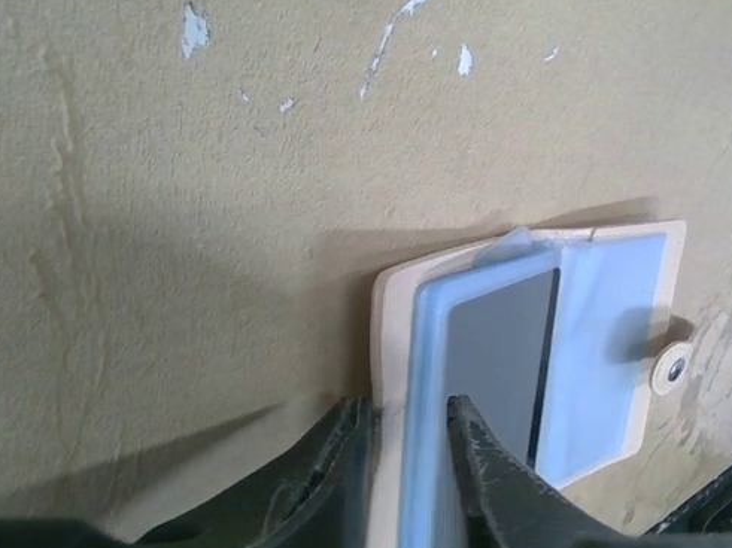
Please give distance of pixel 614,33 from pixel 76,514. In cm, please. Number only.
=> 19.7
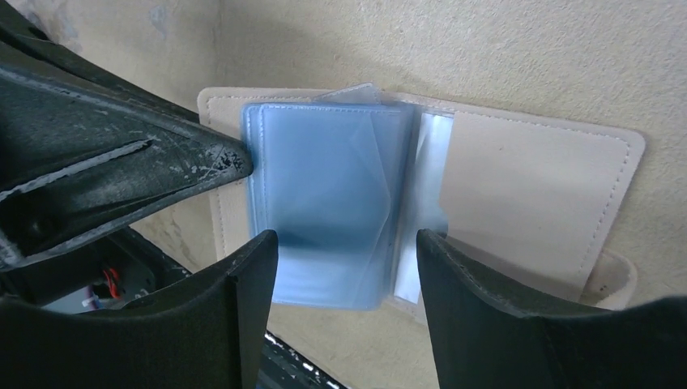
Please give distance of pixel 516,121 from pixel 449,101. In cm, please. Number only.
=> 2.5
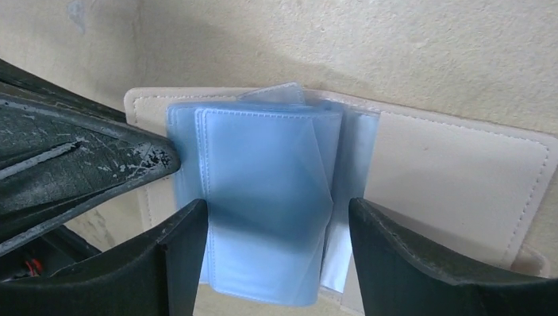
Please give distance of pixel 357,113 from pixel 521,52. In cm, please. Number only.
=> 5.6
